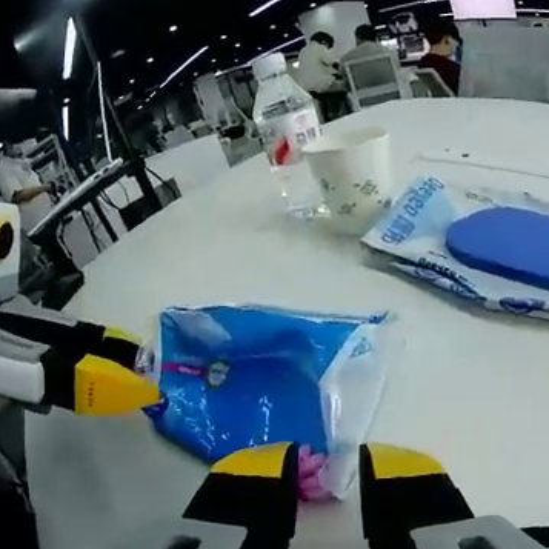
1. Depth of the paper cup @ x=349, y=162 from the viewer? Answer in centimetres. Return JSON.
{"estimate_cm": 23.7}
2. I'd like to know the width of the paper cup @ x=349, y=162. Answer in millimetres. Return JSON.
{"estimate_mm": 58}
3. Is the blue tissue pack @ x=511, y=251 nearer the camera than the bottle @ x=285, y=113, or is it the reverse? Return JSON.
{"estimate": "blue tissue pack"}
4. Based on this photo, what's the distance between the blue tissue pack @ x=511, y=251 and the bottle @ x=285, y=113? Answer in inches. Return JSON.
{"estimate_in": 9.3}
